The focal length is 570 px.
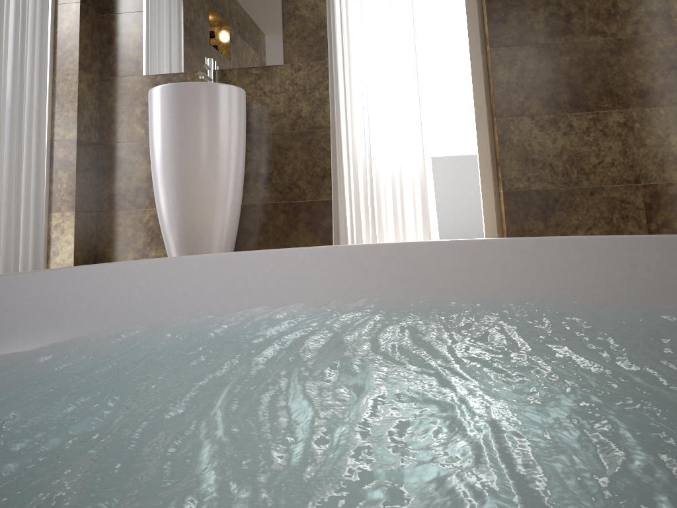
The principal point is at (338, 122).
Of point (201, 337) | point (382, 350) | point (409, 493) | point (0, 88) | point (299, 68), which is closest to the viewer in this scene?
point (409, 493)

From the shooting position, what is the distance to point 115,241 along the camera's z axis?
2.95 m

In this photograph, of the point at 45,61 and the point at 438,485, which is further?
the point at 45,61

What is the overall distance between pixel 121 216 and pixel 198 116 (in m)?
0.83

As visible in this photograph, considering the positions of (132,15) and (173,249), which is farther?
(132,15)

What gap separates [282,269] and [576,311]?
0.65 m

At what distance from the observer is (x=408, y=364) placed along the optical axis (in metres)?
0.78

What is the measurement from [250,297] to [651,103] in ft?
7.46

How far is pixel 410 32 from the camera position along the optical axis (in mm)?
2881

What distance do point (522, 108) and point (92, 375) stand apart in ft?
7.88

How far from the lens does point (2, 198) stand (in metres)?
2.26

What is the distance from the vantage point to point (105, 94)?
3076 millimetres

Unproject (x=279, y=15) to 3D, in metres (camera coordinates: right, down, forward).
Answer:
(-0.31, -0.56, 3.02)

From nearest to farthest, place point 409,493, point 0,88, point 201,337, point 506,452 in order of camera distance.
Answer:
point 409,493, point 506,452, point 201,337, point 0,88

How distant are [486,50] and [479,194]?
2573 millimetres

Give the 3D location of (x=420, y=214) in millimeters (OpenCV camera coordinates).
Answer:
(397, 447, 2776)

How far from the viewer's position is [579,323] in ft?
3.35

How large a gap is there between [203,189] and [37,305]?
148 cm

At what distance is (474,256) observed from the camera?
140 cm

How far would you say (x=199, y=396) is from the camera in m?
0.68

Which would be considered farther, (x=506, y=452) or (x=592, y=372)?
(x=592, y=372)

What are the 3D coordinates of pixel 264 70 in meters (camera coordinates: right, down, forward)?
(-0.39, -0.27, 2.99)

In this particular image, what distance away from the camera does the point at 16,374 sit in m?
0.80
